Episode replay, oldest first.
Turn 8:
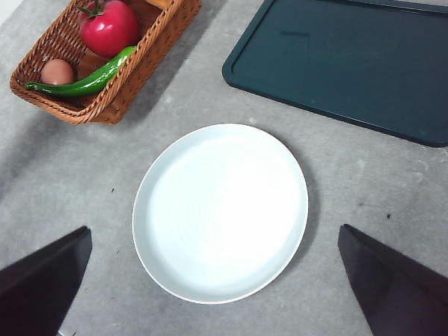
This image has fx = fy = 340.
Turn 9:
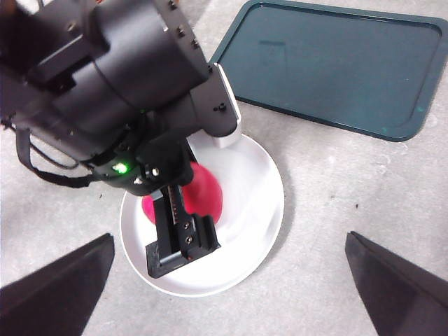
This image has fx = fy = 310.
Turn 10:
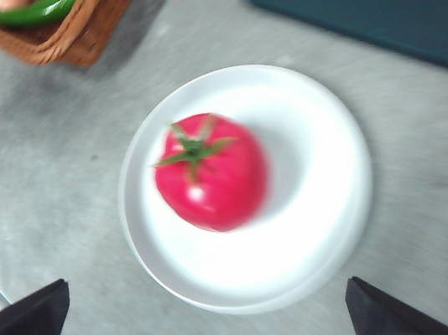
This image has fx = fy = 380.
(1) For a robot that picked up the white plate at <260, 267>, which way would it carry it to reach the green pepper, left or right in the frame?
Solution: Left
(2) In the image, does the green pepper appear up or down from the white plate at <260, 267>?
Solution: Up
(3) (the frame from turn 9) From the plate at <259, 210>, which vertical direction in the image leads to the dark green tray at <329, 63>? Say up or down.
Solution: Up
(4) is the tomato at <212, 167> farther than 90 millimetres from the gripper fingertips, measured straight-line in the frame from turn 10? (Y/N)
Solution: Y
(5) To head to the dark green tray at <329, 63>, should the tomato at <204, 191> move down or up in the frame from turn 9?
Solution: Up
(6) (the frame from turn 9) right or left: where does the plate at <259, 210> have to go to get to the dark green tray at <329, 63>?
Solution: Right
